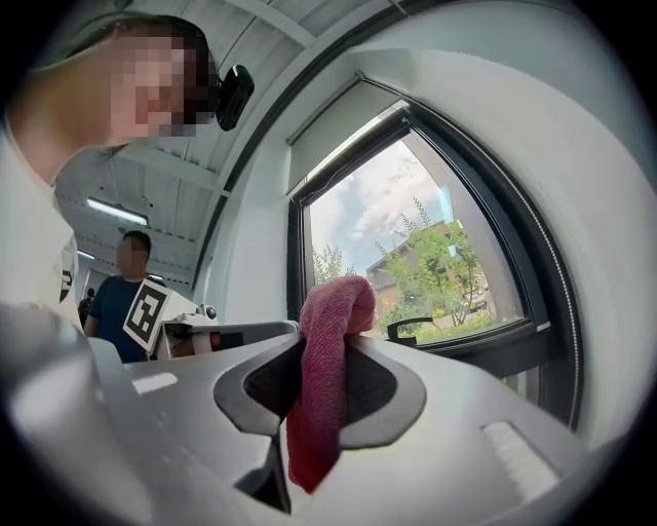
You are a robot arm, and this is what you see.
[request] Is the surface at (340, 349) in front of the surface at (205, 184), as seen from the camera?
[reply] yes
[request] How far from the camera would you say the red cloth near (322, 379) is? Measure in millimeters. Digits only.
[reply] 73
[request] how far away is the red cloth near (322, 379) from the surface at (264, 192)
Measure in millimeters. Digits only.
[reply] 842
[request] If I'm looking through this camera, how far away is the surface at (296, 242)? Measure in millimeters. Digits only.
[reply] 731
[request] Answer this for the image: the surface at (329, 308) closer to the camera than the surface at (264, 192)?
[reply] yes
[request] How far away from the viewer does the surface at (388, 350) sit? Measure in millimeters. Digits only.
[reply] 71
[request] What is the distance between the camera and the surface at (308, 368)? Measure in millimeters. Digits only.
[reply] 76
